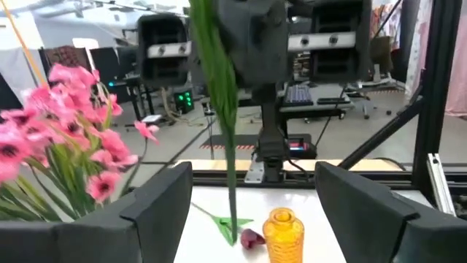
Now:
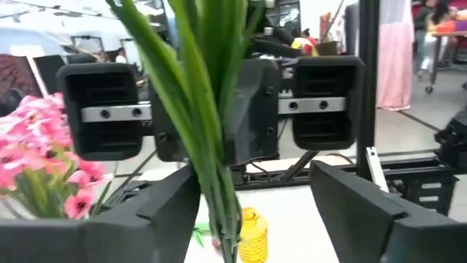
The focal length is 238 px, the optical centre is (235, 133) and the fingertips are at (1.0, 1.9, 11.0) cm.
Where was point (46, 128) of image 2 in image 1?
[72, 100]
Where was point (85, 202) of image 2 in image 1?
[108, 184]
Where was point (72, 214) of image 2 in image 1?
[94, 195]
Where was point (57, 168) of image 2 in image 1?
[79, 144]
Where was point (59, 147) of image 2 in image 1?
[85, 121]
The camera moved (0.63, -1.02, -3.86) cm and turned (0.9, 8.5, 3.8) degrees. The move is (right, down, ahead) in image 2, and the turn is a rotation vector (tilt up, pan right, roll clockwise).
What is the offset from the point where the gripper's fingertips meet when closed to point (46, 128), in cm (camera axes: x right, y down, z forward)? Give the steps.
Match in image 1: (72, 100)
Lens distortion: small
Without the rotation = (72, 100) rotated by (-0.9, -8.5, -3.8) degrees = (12, 113)
Parallax in x = 12 - 46 = -34 px
Pixels from centre = 12 - 235 = -223 px
Depth = (focal length * move right - pixels from centre * move ahead) / parallax = (238 * 0.63 - (-223) * (-3.86)) / (-34) = (149.94 - 860.78) / (-34) = -710.84 / (-34) = 20.9 cm
Right of the camera ≈ -16.9 cm
Down from the camera ≈ -0.5 cm
Offset = (right, down, depth) - fingertips = (-16.9, -0.5, 20.9) - (1.0, 1.9, 11.0) = (-17.9, -2.4, 9.9) cm
Is that point where the fingertips would close? no
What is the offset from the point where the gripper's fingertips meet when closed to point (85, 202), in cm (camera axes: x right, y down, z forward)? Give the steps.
Match in image 1: (108, 184)
Lens distortion: small
Without the rotation = (108, 184) rotated by (-0.9, -8.5, -3.8) degrees = (62, 204)
Parallax in x = 62 - 85 = -23 px
Pixels from centre = 62 - 235 = -173 px
Depth = (focal length * move right - pixels from centre * move ahead) / parallax = (238 * 0.63 - (-173) * (-3.86)) / (-23) = (149.94 - 667.78) / (-23) = -517.84 / (-23) = 22.5 cm
Right of the camera ≈ -14.4 cm
Down from the camera ≈ 6.6 cm
Offset = (right, down, depth) - fingertips = (-14.4, 6.6, 22.5) - (1.0, 1.9, 11.0) = (-15.4, 4.7, 11.5) cm
Is that point where the fingertips would close? no
